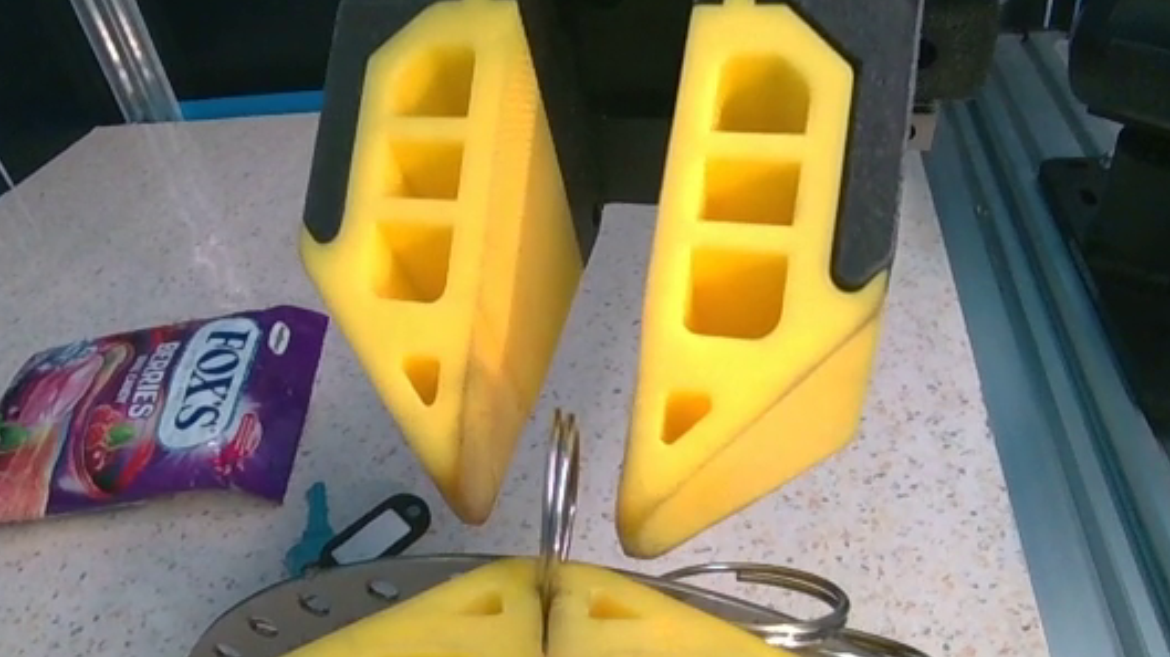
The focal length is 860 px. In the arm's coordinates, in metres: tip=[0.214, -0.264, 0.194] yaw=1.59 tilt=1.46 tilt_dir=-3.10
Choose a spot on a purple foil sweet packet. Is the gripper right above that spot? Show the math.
Purple foil sweet packet: pixel (138, 414)
Where the gripper would land: below the picture
Gap right in the picture ≈ -0.212 m
Gap up in the picture ≈ 0.230 m
Picture right, in the arm's axes = (cos(yaw), sin(yaw)) = (cos(1.59), sin(1.59)) = (-0.019, 1.000)
Picture up, in the arm's axes = (-sin(yaw), cos(yaw)) = (-1.000, -0.019)
Move = gap right * picture right + gap up * picture up = -0.212 * (-0.019, 1.000) + 0.230 * (-1.000, -0.019) = (-0.226, -0.216) m
Target = tip + move = (0.214, -0.264) + (-0.226, -0.216) = (-0.012, -0.480) m
Distance to move = sqrt((-0.226)^2 + (-0.216)^2) = 0.313 m
Lined up (within 0.02 m)? 0.313 >= 0.02, so no
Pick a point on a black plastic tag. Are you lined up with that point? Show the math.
Black plastic tag: pixel (374, 529)
Where the gripper would land: below the picture
Gap right in the picture ≈ -0.101 m
Gap up in the picture ≈ 0.177 m
Picture right, in the arm's axes = (cos(yaw), sin(yaw)) = (cos(1.59), sin(1.59)) = (-0.019, 1.000)
Picture up, in the arm's axes = (-sin(yaw), cos(yaw)) = (-1.000, -0.019)
Move = gap right * picture right + gap up * picture up = -0.101 * (-0.019, 1.000) + 0.177 * (-1.000, -0.019) = (-0.175, -0.104) m
Target = tip + move = (0.214, -0.264) + (-0.175, -0.104) = (0.039, -0.368) m
Distance to move = sqrt((-0.175)^2 + (-0.104)^2) = 0.204 m
Lined up (within 0.02 m)? 0.204 >= 0.02, so no
